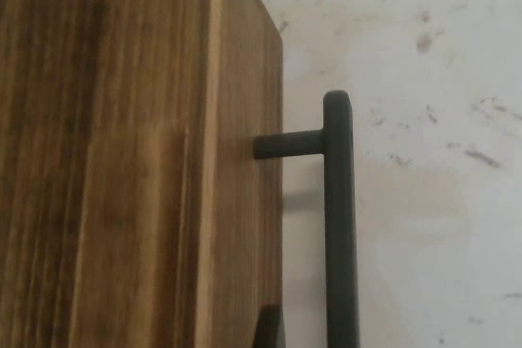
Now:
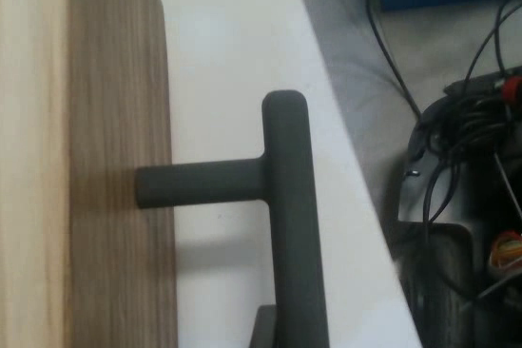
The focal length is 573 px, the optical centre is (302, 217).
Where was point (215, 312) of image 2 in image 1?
out of view
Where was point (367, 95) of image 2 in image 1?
out of view
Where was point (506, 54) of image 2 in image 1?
out of view
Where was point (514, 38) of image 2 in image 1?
out of view
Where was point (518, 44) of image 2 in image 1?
out of view
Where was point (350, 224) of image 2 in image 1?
out of view
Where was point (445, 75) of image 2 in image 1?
out of view
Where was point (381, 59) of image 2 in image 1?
out of view
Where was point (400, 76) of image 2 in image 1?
out of view
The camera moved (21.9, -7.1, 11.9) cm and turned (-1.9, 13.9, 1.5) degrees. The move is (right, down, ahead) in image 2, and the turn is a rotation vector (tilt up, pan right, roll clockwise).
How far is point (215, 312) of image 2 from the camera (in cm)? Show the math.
Same point in image 1: out of view, so can't triangulate
Estimated depth: about 23.9 cm
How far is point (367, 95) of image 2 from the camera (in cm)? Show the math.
Same point in image 1: out of view, so can't triangulate
Estimated depth: about 82.5 cm
